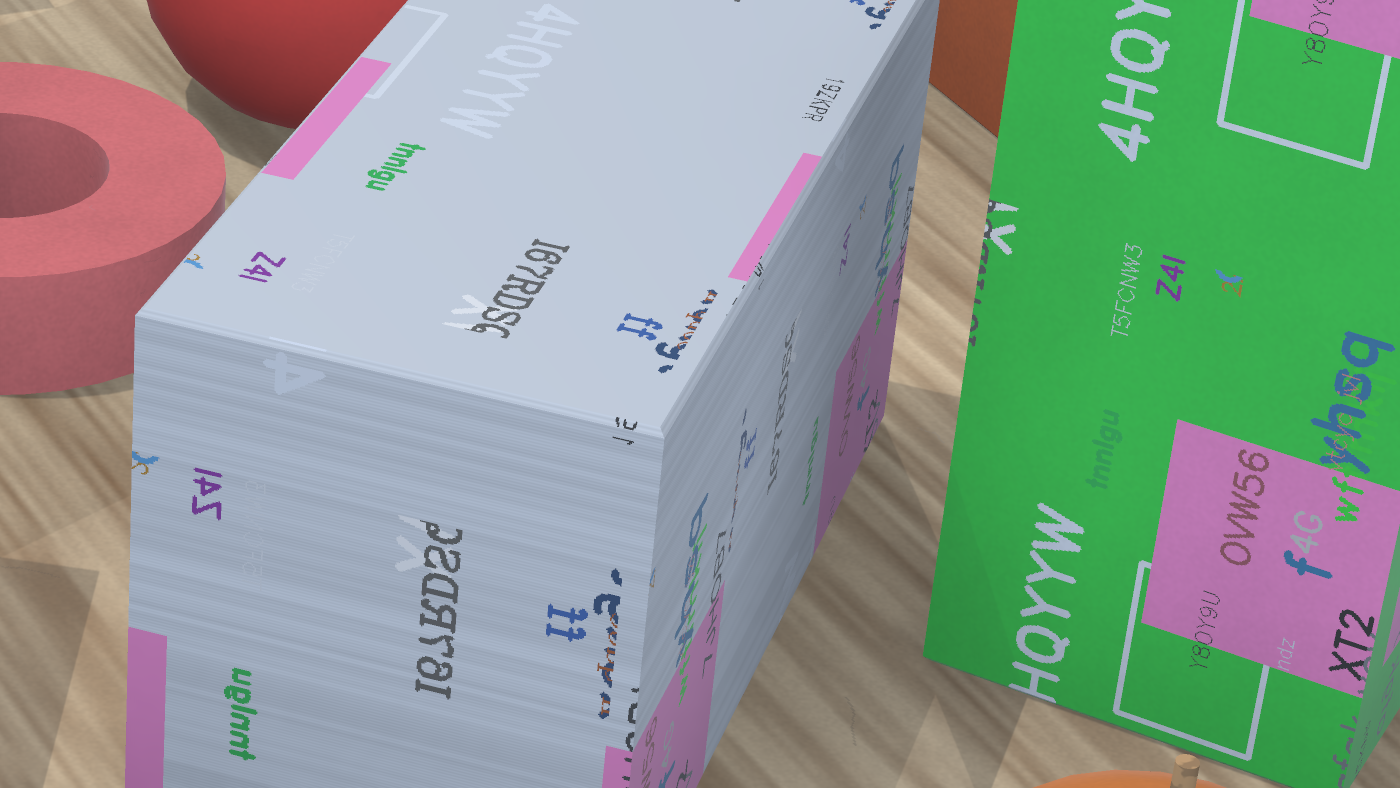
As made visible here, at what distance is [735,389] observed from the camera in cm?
46.7

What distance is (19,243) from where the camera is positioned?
0.564 m

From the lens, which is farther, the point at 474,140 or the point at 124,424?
the point at 124,424

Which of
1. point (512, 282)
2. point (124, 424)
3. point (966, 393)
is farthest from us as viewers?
point (124, 424)

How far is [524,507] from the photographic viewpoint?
17.48 inches

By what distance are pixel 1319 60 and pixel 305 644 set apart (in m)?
0.135

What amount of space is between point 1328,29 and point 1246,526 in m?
0.068

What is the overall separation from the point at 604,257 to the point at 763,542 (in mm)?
58

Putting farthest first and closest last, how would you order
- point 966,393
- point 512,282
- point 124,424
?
point 124,424 → point 966,393 → point 512,282

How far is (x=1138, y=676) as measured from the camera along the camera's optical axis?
51.5cm

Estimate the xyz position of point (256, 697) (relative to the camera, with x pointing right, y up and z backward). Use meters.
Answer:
(-0.051, -0.035, -0.468)

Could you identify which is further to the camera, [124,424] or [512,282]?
[124,424]

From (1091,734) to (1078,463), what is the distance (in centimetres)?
3.8

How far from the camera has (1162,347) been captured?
49.2cm

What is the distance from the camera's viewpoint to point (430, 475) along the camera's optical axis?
17.54 inches

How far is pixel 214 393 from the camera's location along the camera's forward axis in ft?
1.472

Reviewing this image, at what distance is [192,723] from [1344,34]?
0.156 meters

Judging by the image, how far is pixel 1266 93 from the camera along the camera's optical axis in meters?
0.471

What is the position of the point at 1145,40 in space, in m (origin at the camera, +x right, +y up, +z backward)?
(0.052, 0.042, -0.475)

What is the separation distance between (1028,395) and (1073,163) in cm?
3.3

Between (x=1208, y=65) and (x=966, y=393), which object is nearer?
(x=1208, y=65)

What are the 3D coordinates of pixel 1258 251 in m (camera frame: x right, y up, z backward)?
(0.066, 0.017, -0.480)

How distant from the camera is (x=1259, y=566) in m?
0.500
